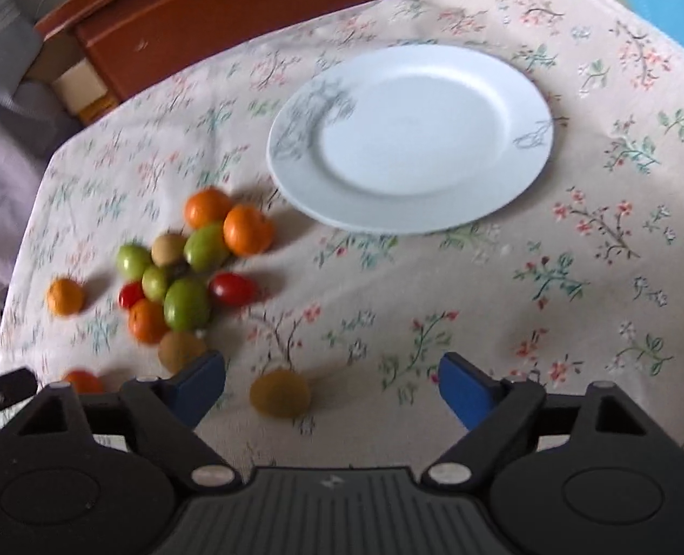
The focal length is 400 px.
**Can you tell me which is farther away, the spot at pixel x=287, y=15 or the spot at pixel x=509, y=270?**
spot at pixel x=287, y=15

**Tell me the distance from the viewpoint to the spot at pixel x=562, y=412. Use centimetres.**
8.0

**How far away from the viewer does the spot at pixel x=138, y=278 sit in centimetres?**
25.8

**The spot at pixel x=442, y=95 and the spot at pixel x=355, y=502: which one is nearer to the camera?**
spot at pixel x=355, y=502

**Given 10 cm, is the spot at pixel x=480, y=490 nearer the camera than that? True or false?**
true

